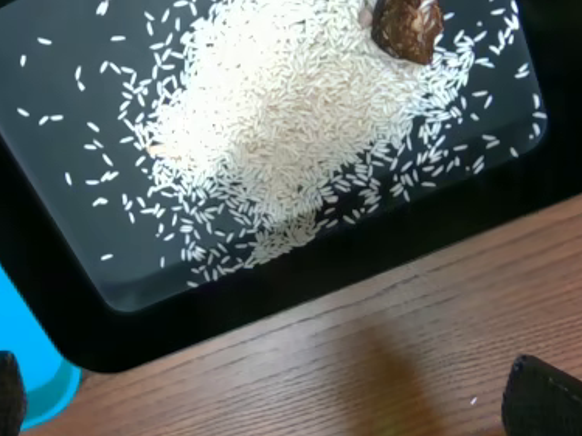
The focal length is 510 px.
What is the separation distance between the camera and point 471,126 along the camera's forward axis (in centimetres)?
24.6

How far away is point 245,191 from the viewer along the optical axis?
0.827 ft

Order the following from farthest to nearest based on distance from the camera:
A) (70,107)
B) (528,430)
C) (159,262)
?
1. (159,262)
2. (70,107)
3. (528,430)

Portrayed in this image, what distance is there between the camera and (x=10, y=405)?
0.09m

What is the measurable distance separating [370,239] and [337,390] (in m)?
0.10

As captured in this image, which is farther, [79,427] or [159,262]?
[79,427]

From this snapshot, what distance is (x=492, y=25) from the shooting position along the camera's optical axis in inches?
9.04

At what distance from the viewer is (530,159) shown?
25.0cm

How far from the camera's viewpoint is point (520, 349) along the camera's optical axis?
29.3cm

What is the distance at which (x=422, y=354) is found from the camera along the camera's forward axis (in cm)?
29.2

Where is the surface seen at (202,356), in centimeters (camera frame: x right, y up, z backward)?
(-5.1, -7.9, -28.8)

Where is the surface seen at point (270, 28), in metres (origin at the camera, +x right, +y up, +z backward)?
(-0.009, 0.086, -0.225)

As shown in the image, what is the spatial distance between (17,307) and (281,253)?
0.491 ft

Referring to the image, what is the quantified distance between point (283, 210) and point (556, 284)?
153 mm

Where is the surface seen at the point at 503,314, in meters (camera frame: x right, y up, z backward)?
(0.116, -0.052, -0.284)

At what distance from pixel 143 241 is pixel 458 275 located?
168mm

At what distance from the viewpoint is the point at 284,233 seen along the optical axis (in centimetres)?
26.1

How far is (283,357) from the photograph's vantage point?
29.0 cm

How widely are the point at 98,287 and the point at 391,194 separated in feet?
0.54

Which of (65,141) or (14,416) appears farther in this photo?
(65,141)

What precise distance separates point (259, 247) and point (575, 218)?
162 mm

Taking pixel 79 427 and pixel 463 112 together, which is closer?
pixel 463 112

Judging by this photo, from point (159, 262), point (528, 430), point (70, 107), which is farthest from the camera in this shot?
point (159, 262)
